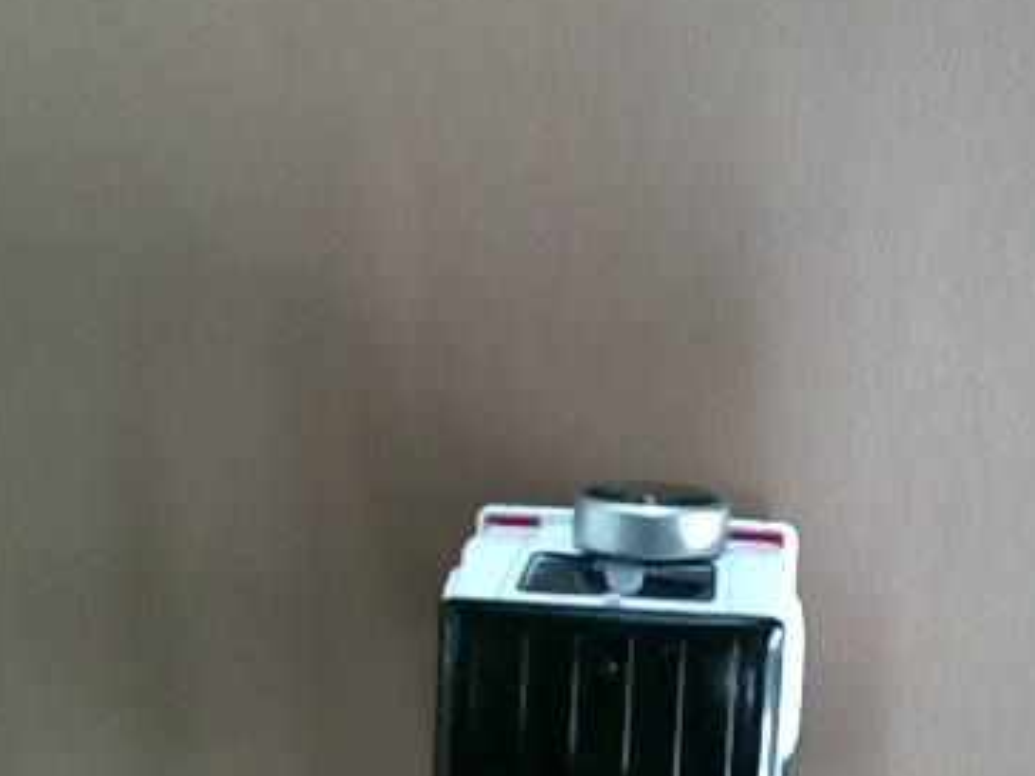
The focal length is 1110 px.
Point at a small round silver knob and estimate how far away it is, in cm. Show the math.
Position in the image: (644, 521)
Edges: (575, 521), (726, 521)
Apparent size = 726 - 575 = 151 px
True size ≈ 2.0 cm
Distance = focal length · true size / apparent size = 1110 · 2.0 / 151 = 14.7 cm
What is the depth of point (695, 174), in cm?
17.5
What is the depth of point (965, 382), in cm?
17.6
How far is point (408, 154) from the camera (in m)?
0.18
